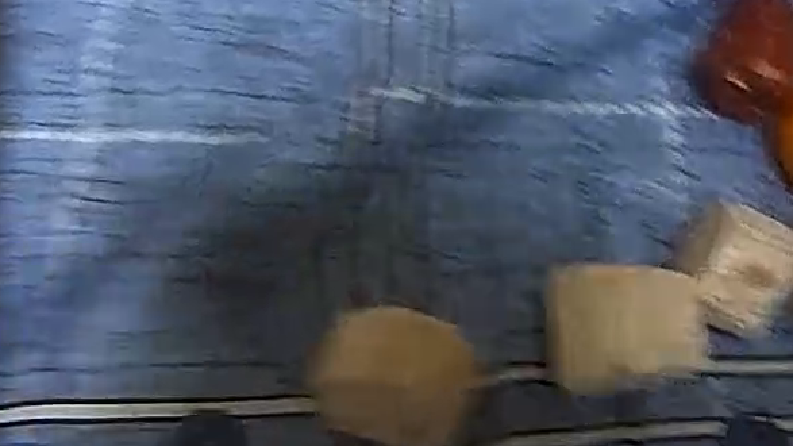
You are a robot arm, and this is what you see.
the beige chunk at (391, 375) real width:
1.2 in.
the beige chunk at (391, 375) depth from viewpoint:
5.9 in.
